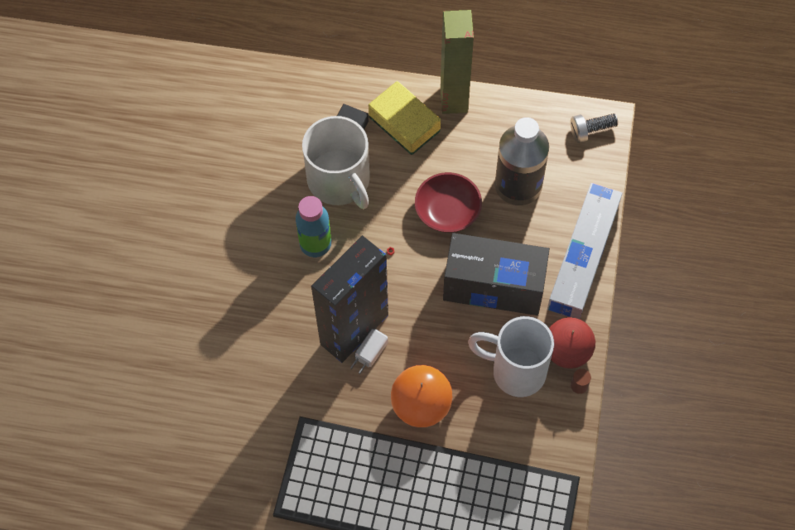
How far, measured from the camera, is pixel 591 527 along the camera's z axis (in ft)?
8.582

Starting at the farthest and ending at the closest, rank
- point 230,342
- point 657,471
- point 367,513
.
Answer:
point 657,471, point 230,342, point 367,513

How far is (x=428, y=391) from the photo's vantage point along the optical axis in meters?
1.704

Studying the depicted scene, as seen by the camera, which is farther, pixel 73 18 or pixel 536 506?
pixel 73 18

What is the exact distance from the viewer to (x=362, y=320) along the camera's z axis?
1.745 m

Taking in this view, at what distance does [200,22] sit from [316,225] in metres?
1.452

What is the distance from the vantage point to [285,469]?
5.651ft

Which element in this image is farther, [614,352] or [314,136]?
[614,352]

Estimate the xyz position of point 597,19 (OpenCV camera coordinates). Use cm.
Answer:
(44.7, -54.9, 310.6)

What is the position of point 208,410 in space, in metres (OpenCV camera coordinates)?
(-0.241, 0.185, 1.770)

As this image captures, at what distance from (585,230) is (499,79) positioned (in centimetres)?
125.9

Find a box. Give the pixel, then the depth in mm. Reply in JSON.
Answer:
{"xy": [456, 60], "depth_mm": 1834}

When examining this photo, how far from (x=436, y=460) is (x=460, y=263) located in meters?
0.250

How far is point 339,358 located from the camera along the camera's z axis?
1.787 metres

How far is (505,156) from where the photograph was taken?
180.0 centimetres

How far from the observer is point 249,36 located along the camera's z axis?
3094mm

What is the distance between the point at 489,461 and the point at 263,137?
563mm

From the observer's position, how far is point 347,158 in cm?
192.0

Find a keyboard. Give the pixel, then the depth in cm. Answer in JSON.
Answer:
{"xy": [414, 485], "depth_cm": 171.1}
